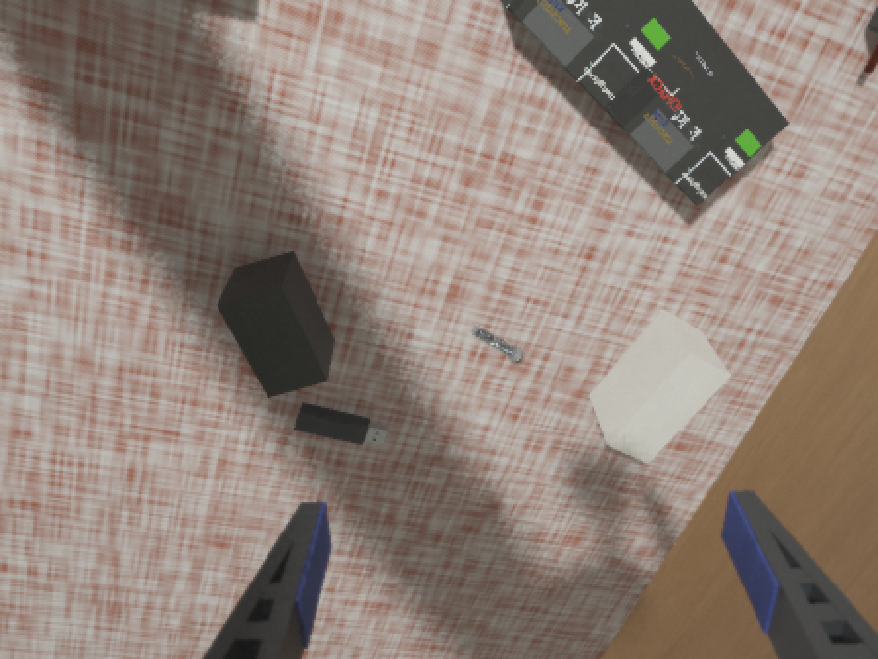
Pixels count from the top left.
Ignoring sideways offset, the bolt is ahead of the fingertips along the tool axis by 0.224 m.
The side offset from the fingertips to the block at (279, 324) works out to 0.106 m to the left.
To line the gripper up with the block at (657, 387), it needs to move 0.087 m to the right.
Relative to my fingers, the plug at (340, 424) is on my left.
The TCP must translate sideways to align with the box at (643, 50), by 0.065 m to the right.
The approach depth from the fingertips to the box at (643, 50) is about 0.199 m.
Among pixel (353, 581) and pixel (669, 34), the end effector's fingertips are closer to pixel (669, 34).
Measured along the approach axis, the fingertips are short of the block at (279, 324) by 0.181 m.
